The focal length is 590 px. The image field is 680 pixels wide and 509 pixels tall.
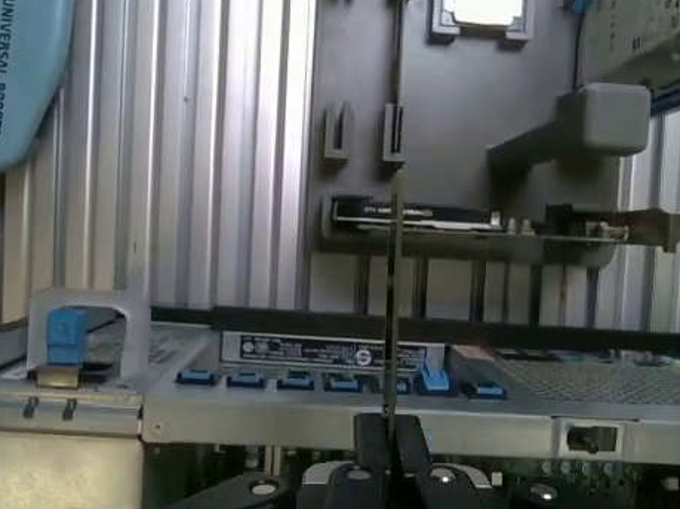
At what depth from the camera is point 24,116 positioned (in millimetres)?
336

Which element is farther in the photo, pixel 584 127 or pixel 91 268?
pixel 91 268

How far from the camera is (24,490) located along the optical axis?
21.6 centimetres

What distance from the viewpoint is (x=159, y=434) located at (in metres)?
0.216

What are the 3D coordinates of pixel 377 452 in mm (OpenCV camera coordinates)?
(8, 42, 124)

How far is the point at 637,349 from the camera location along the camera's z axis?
38.1 centimetres

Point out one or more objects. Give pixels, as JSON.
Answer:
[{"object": "ram", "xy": [393, 305]}]

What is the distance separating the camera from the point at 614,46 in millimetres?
337

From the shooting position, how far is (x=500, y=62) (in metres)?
0.384

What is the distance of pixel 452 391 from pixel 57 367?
161mm

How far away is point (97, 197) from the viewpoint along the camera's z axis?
37.6 centimetres

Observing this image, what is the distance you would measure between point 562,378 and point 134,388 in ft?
0.671

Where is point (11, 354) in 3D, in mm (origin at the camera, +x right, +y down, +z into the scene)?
(-139, 42, 242)

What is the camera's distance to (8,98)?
33.5cm

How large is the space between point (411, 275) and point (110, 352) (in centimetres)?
19.7

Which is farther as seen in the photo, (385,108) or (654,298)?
(654,298)

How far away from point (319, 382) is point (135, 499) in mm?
90
